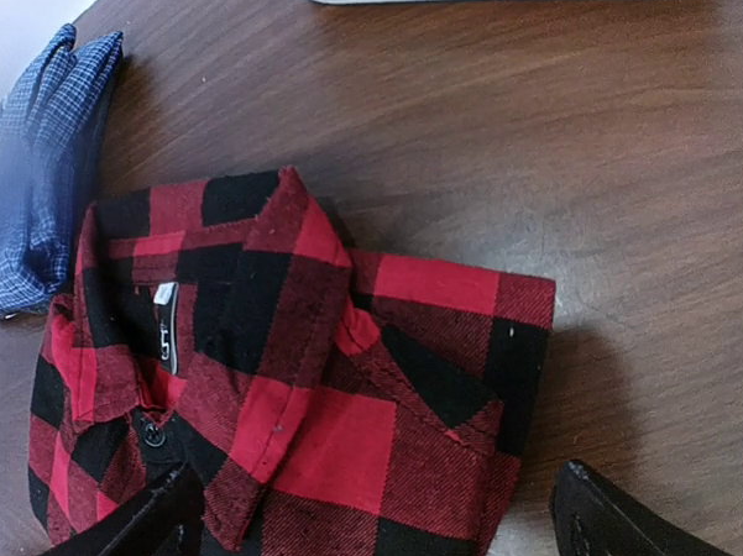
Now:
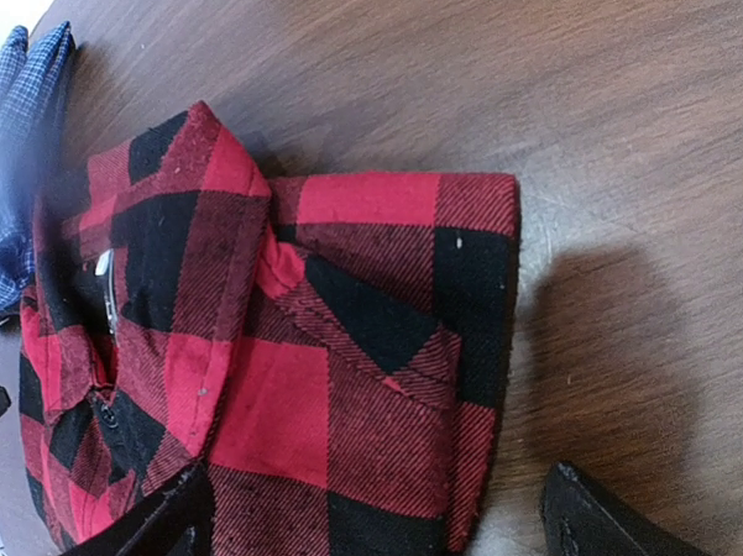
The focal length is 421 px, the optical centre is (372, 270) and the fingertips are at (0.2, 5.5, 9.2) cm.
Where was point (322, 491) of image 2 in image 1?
[374, 517]
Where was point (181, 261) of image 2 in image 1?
[272, 315]
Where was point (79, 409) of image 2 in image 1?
[114, 424]
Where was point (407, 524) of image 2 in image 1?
[448, 544]
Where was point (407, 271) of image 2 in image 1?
[467, 348]
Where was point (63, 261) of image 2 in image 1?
[109, 279]
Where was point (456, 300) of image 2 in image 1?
[503, 375]
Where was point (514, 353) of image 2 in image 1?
[534, 417]
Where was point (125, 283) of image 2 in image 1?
[192, 318]
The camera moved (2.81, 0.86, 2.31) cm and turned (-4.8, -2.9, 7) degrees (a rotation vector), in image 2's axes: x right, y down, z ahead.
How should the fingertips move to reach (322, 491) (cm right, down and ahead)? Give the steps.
Same point in image 1: (374, 517)
Lens distortion: too large to triangulate
Depth by eye ≈ 9.4 cm
Right of the camera ≈ -1.2 cm
Down from the camera ≈ 5.5 cm
Offset = (right, down, depth) - fingertips = (-1.2, 5.5, 9.4) - (0.2, 5.5, 9.2) = (-1.4, 0.0, 0.2) cm
Would the fingertips close on that exact spot? yes
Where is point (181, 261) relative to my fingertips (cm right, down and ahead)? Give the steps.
Same point in image 1: (272, 315)
Lens distortion: too large to triangulate
Depth by eye ≈ 10.4 cm
Right of the camera ≈ -5.1 cm
Down from the camera ≈ -0.2 cm
Offset = (right, down, depth) - fingertips = (-5.1, -0.2, 10.4) - (0.2, 5.5, 9.2) = (-5.3, -5.7, 1.2) cm
Would the fingertips close on that exact spot? no
